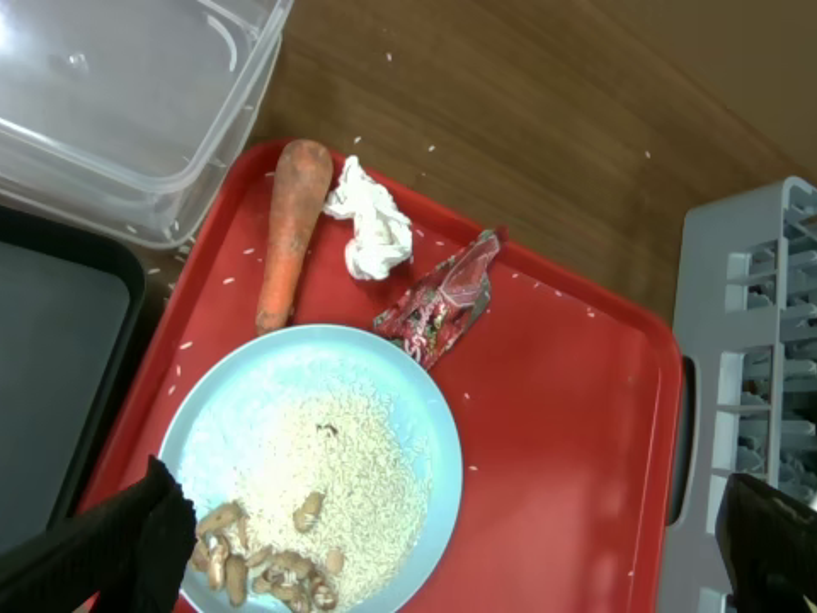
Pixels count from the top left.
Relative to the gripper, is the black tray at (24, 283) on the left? yep
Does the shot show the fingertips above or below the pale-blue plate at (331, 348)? In the shot, the fingertips are below the pale-blue plate at (331, 348).
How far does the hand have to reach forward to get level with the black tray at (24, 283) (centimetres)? Around 20.0 centimetres forward.
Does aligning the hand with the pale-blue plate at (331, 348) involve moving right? nope
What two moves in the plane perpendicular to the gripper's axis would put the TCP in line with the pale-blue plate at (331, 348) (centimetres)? Move the gripper 8.0 centimetres left and 10.8 centimetres down.
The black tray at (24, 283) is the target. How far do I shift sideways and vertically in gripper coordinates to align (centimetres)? Aligning the claw with the black tray at (24, 283) in gripper coordinates takes 23.3 centimetres left and 4.6 centimetres down.
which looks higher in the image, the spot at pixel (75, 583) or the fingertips In the image, the fingertips appear higher than the spot at pixel (75, 583).
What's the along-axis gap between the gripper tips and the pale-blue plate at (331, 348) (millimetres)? About 238 millimetres.
